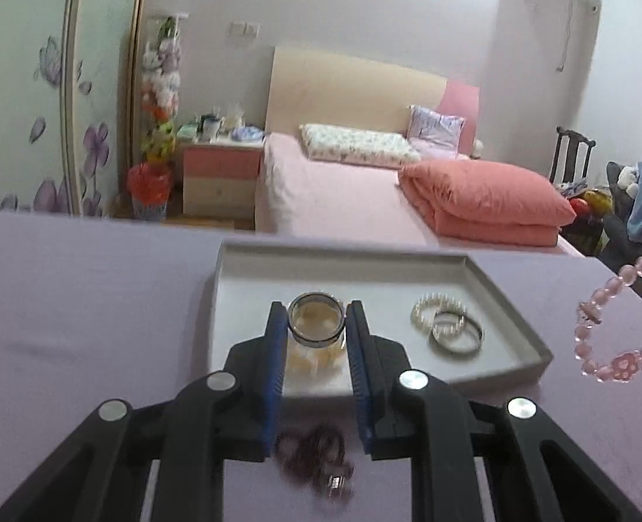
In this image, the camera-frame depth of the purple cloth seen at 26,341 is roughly two hundred forty-seven millimetres.
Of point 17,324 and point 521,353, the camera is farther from point 521,353.
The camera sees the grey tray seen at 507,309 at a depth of three hundred eighty-four millimetres.
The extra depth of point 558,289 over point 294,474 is two hundred seventy-six millimetres.
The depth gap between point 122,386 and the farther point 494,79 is one thousand nine hundred fifty-eight millimetres.
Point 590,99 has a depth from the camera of two thousand one hundred eighty-seven millimetres.
